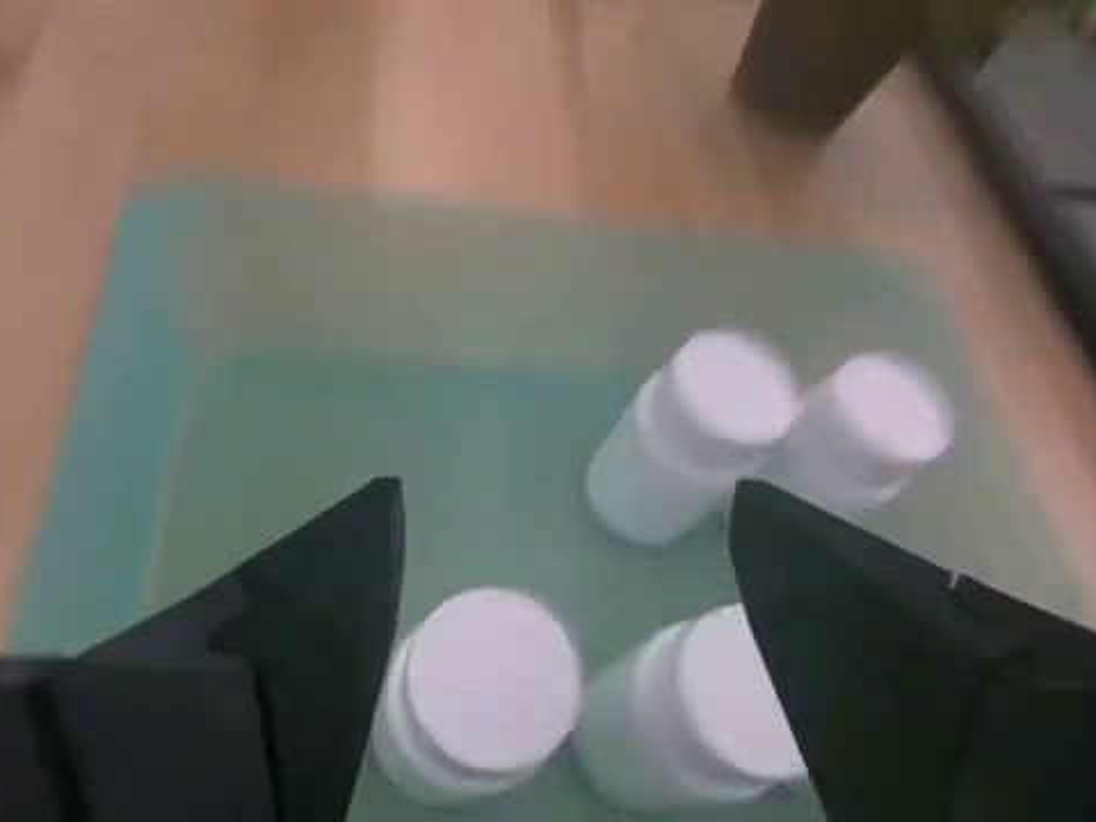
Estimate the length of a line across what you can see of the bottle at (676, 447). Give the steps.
Physical size ≈ 7.7 cm
Edge pixels: (602, 522), (773, 351)
Size in pixels = √((773 - 602)² + (522 - 351)²) = 242 px
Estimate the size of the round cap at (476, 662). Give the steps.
Physical size ≈ 3.5 cm
Edge pixels: (429, 615), (559, 745)
Size in pixels = √((559 - 429)² + (745 - 615)²) = 184 px
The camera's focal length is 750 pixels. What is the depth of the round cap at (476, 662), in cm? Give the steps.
Depth = focal length × physical size / size in pixels = 750 × 3.5 / 184 = 14.3 cm
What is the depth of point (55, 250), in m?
0.260
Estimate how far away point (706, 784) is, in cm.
16.0
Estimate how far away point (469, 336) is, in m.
0.264
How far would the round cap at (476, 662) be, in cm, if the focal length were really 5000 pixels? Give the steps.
Depth = focal length × physical size / size in pixels = 5000 × 3.5 / 184 = 95.1 cm
